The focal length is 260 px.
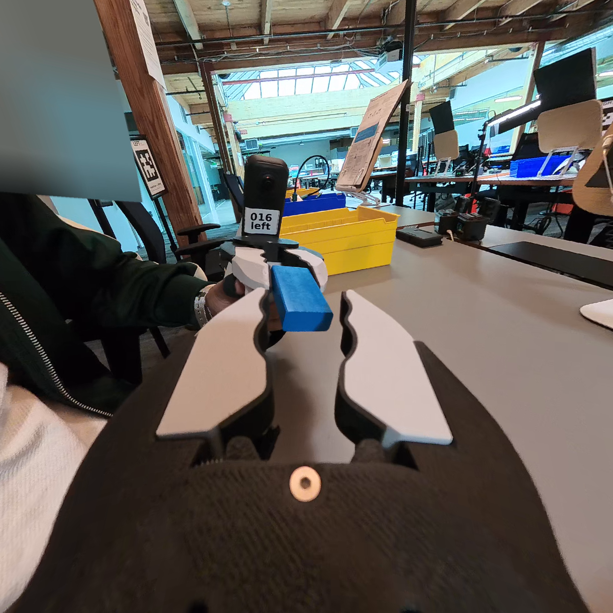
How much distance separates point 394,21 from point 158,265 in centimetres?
681.3

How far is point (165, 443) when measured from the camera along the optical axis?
61mm

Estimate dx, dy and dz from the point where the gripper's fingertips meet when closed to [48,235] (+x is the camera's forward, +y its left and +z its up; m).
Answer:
(0.163, 0.309, 0.079)

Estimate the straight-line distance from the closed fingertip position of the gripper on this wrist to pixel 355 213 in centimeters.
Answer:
60.6

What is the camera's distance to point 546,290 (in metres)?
0.39

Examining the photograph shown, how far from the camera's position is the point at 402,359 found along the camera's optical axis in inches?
3.39

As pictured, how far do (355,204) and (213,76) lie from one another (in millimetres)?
5560

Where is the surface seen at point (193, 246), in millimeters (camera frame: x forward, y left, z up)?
(1010, 443, 235)

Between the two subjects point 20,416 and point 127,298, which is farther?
point 127,298

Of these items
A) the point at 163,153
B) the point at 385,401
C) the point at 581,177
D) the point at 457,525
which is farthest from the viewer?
the point at 163,153

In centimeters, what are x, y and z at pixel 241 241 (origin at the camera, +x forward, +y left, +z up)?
(25.9, 6.6, 6.5)

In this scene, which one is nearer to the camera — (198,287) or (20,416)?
(20,416)

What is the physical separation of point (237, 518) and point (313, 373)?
9.58 inches

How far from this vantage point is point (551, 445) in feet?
0.62

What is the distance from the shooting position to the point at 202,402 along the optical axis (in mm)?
70

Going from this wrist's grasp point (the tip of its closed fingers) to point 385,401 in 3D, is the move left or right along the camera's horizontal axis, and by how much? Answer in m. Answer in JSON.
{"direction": "right", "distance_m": 0.022}

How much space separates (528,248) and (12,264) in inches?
32.28

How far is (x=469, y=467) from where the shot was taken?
0.06m

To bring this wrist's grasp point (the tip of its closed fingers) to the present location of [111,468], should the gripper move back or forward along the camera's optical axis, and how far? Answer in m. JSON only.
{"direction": "back", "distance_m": 0.090}

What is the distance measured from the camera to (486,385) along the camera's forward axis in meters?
0.24

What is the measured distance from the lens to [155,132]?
59.67 inches

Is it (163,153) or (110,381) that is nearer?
(110,381)

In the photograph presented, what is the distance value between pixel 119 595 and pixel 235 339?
0.06 meters

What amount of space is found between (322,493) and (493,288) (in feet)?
1.55

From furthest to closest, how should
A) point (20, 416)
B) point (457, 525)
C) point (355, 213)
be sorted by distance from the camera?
point (355, 213), point (20, 416), point (457, 525)

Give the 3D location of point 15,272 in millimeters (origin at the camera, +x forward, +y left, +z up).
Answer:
(246, 279, 32)

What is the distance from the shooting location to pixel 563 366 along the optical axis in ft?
0.83
